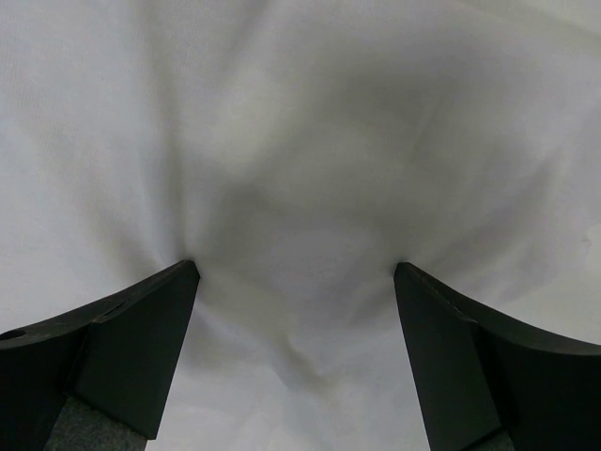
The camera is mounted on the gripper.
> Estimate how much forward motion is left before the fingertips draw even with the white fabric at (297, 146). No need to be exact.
Roughly 2 cm ahead of the tips.
